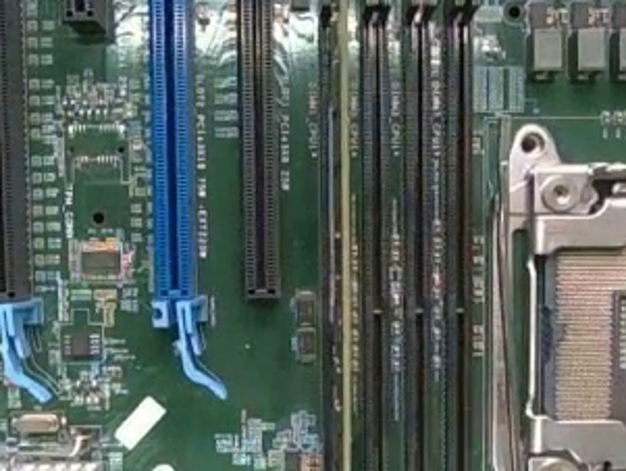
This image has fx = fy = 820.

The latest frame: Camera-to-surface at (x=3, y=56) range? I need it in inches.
7.8 in
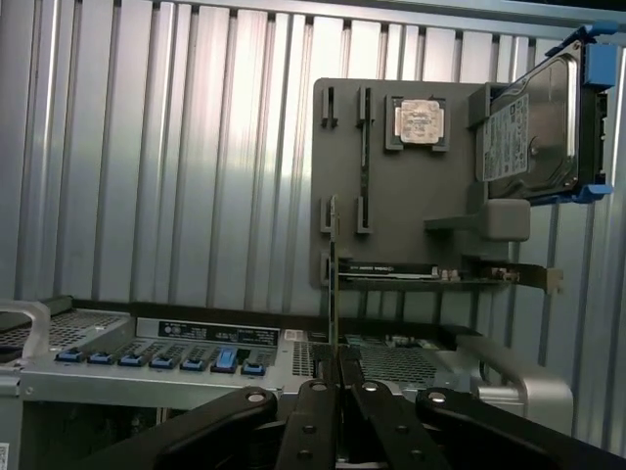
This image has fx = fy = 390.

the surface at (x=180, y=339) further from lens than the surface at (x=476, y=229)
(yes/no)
yes
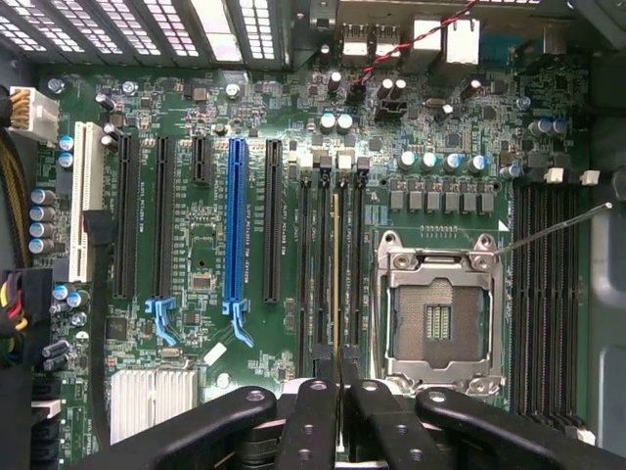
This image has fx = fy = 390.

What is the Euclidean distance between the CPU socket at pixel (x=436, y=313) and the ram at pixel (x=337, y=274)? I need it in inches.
2.4 in
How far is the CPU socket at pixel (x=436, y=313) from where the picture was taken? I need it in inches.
8.7 in
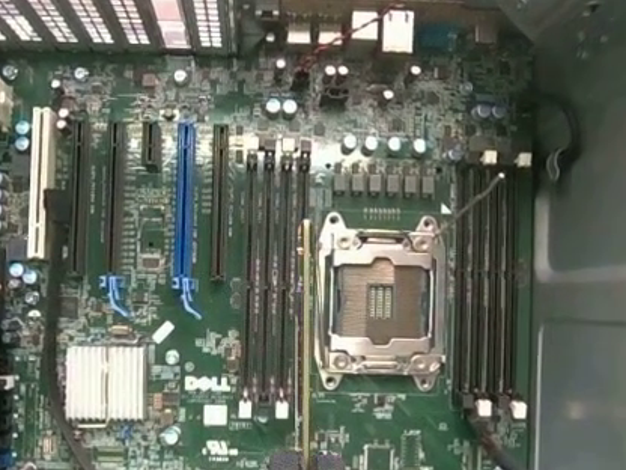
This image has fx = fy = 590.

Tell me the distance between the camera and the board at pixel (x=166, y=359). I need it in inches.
13.2 in
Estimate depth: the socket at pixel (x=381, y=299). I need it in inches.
13.8 in
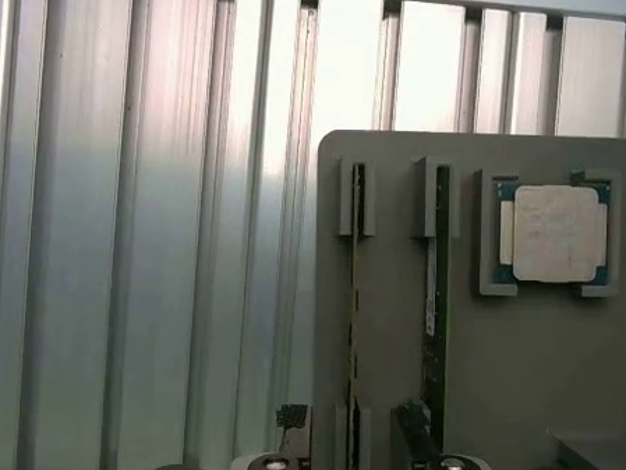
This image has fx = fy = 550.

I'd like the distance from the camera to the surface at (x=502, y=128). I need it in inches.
10.4 in
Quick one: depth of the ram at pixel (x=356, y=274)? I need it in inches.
9.5 in
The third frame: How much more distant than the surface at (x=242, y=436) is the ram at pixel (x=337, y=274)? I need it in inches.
4.8 in
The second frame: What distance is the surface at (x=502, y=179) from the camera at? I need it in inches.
13.2 in
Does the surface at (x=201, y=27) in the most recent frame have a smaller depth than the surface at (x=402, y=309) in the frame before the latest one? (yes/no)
yes
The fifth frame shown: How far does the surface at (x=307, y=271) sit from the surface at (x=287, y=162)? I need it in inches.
2.1 in
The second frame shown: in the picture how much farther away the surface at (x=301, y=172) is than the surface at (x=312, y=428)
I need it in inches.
12.2 in
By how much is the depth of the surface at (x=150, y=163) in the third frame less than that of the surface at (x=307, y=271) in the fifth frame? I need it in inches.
1.6 in
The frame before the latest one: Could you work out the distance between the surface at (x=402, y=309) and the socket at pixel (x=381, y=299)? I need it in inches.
0.5 in
